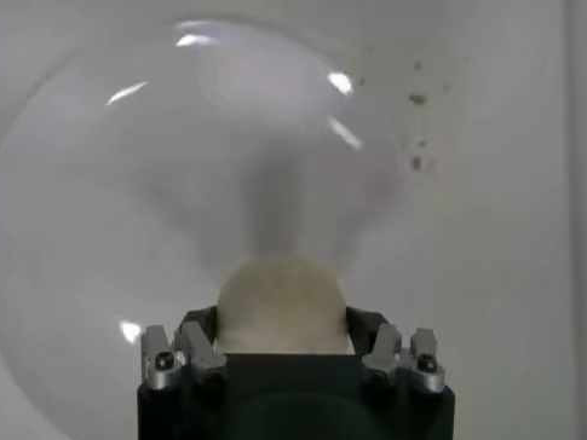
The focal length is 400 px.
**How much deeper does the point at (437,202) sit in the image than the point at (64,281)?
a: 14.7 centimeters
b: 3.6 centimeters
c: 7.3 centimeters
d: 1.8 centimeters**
c

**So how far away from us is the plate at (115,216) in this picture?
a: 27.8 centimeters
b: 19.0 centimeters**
a

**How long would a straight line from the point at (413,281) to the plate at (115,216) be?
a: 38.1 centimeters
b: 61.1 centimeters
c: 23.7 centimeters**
c

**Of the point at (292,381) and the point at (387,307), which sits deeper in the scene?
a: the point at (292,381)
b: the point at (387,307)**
b

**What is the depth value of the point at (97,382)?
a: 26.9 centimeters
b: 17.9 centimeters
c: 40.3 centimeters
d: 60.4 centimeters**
a

